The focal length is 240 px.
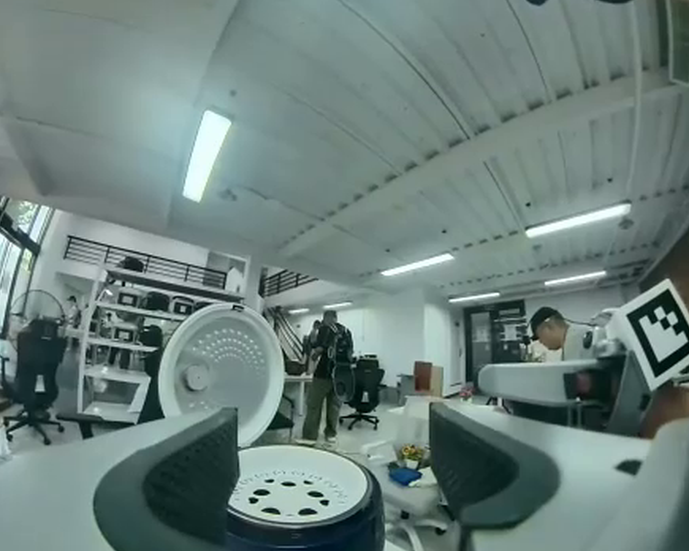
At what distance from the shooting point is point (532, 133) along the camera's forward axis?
141.8cm

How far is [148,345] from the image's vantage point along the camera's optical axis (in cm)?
230.0

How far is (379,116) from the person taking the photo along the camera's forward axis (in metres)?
1.694

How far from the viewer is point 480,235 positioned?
335.1 cm

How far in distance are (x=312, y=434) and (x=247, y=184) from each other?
312.7cm

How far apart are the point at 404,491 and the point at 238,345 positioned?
1247 millimetres

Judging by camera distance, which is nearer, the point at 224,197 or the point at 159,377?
the point at 159,377

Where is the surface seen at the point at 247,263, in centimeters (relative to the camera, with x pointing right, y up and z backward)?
(-158.6, 21.0, -376.3)

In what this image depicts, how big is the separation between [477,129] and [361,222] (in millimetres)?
1855

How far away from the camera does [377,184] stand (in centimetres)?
248.4

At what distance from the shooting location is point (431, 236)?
353.5 cm

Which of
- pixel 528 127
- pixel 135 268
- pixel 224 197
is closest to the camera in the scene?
pixel 528 127

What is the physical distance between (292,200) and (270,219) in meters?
0.594

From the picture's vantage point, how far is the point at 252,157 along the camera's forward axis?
6.905ft

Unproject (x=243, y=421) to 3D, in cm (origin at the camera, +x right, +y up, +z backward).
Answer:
(-19.2, -27.6, -38.2)

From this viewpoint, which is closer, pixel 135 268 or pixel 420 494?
pixel 420 494

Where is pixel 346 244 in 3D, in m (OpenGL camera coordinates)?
(0.026, 0.515, -3.940)

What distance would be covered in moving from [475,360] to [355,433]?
367.3 cm

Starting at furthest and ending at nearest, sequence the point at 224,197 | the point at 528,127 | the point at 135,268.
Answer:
1. the point at 135,268
2. the point at 224,197
3. the point at 528,127

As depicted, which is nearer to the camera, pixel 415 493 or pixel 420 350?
pixel 415 493

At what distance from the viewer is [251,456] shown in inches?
12.85

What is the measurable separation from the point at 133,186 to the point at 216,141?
1.782 m

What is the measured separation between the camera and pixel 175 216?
2990 mm
